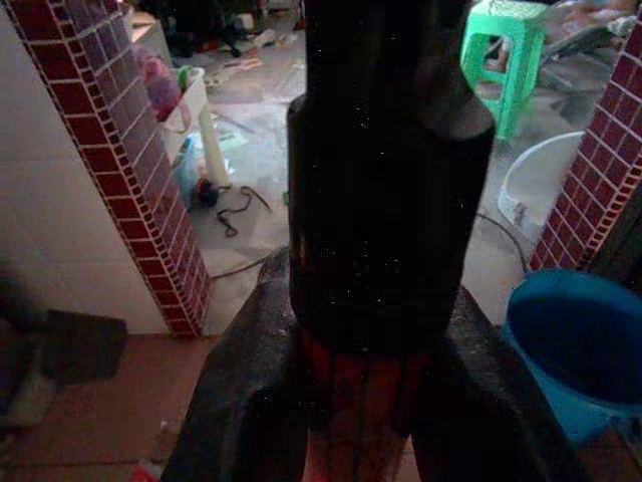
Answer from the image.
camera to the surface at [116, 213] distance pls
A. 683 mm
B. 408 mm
A.

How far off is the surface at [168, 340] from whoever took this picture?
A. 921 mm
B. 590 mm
A.

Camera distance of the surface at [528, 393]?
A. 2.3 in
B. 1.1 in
A.

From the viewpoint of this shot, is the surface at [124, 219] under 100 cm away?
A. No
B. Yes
B.

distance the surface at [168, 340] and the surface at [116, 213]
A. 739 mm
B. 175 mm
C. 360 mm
C.

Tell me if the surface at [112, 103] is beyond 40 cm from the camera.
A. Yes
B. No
A.

